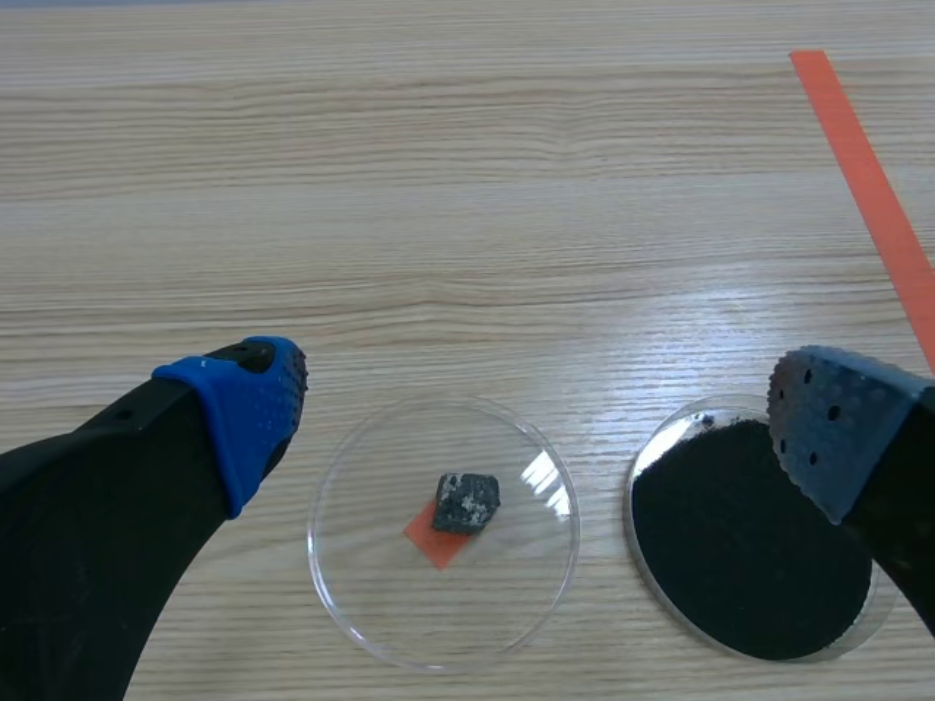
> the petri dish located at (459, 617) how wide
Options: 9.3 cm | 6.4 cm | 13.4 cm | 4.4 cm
9.3 cm
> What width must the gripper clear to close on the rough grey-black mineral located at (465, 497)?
2.1 cm
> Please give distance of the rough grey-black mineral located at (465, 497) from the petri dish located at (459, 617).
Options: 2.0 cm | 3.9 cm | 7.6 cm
3.9 cm
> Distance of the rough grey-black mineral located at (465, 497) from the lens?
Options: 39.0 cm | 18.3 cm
18.3 cm
